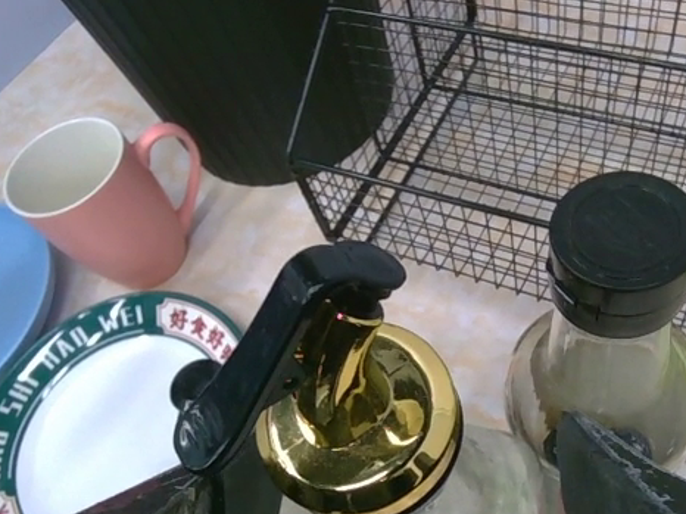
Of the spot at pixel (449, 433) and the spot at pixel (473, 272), the spot at pixel (473, 272) is lower.
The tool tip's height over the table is 8.7 inches.
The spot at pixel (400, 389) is 10.5 inches above the table.
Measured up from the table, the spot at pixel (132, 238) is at 2.2 inches.
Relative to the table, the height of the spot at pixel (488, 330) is 0.0 inches.
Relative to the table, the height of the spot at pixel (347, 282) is 11.7 inches.
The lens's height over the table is 14.1 inches.
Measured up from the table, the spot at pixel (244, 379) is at 11.4 inches.
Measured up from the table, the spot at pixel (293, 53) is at 4.2 inches.
